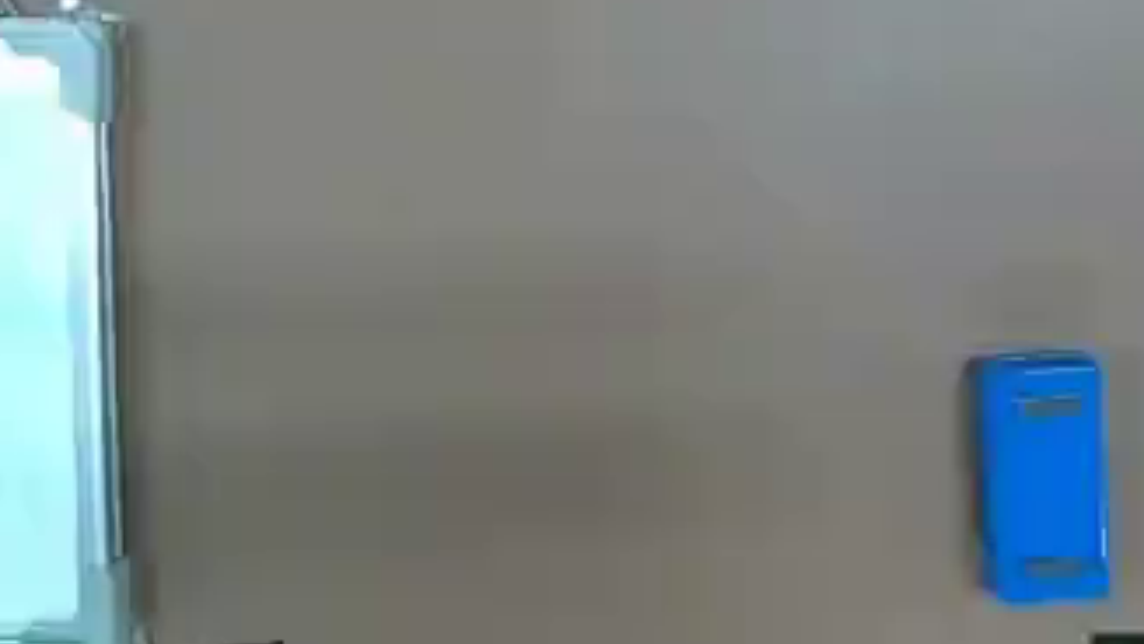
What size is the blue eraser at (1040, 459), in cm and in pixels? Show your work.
True size: about 11.2 cm
Edge pixels: (1034, 350), (1048, 598)
Size in the image = sqrt((1048 - 1034)^2 + (598 - 350)^2) = 248 px
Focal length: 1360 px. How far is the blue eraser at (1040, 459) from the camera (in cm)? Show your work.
Depth = focal length * true size / size in the image = 1360 * 11.2 / 248 = 61.4 cm
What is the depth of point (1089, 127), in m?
0.625
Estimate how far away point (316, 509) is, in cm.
63.1
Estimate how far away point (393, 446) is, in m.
0.630
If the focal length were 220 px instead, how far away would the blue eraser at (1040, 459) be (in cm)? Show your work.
Depth = focal length * true size / size in the image = 220 * 11.2 / 248 = 9.9 cm
